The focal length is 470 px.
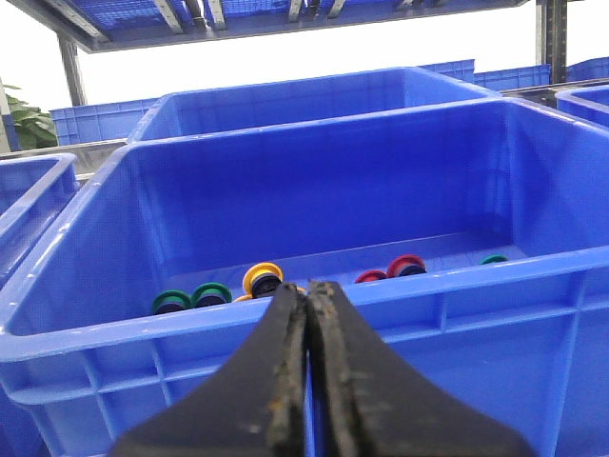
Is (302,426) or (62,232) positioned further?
(62,232)

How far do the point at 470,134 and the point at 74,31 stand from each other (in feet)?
5.568

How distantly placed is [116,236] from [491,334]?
0.299m

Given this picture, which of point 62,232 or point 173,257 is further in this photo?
point 173,257

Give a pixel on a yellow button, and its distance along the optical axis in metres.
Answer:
(264,276), 0.418 metres

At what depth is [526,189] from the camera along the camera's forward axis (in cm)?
49.5

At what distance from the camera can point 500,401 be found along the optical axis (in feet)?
0.836

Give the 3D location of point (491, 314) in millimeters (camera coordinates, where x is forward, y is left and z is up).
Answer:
(228, -91, -52)

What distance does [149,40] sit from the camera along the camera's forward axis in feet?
6.592

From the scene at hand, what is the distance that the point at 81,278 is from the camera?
30.8cm

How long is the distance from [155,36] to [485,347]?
81.75 inches

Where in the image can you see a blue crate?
(400, 309)

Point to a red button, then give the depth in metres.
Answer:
[405, 262], 0.434 metres

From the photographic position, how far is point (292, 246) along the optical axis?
1.792 feet

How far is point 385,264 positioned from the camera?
0.525 m

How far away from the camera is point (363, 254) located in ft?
1.794

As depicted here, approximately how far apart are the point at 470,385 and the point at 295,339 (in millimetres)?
191

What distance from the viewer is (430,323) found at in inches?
8.95

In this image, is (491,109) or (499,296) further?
(491,109)

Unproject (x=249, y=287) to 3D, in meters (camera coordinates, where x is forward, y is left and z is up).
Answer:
(0.430, 0.051, -0.073)
